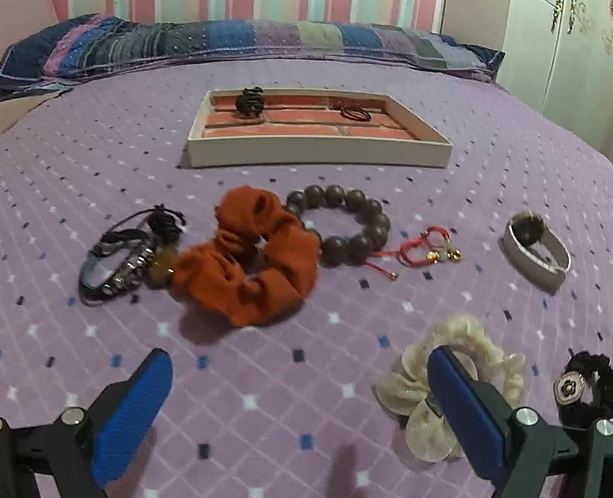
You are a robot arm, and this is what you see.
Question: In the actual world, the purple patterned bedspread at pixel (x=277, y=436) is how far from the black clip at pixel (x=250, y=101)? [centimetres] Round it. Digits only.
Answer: 47

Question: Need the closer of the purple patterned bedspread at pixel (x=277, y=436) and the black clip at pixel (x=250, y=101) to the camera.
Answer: purple patterned bedspread

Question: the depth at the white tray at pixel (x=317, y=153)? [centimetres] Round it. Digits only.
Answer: 36

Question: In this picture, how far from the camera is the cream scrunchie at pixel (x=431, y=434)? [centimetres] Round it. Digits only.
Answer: 14

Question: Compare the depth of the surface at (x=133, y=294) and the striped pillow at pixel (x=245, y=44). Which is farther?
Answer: striped pillow at pixel (x=245, y=44)

